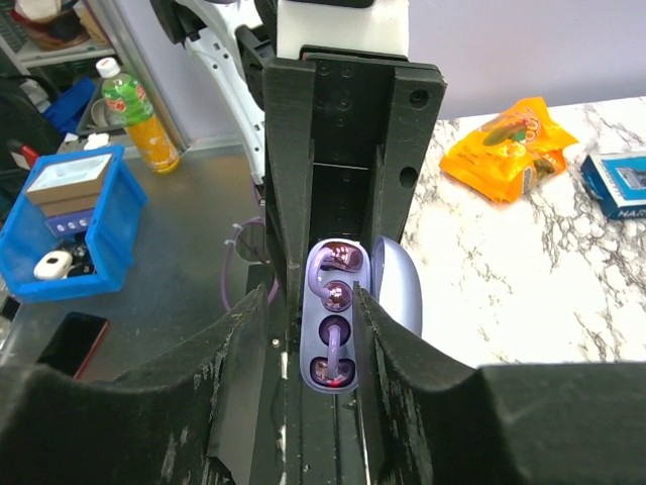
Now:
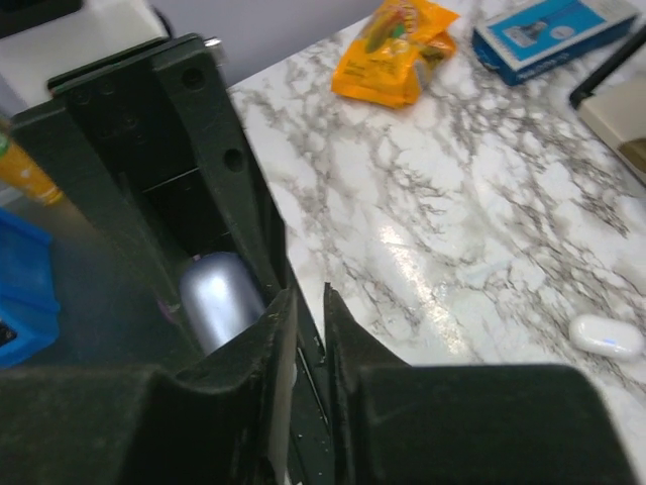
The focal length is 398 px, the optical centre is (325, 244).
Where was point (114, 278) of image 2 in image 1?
[189, 255]
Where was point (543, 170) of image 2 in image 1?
[620, 306]
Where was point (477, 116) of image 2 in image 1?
[568, 235]
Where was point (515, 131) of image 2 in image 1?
[602, 261]
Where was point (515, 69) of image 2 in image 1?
[619, 205]
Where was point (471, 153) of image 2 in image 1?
[554, 265]
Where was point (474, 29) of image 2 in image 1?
[587, 158]
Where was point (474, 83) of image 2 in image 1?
[574, 204]
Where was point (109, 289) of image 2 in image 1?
[181, 263]
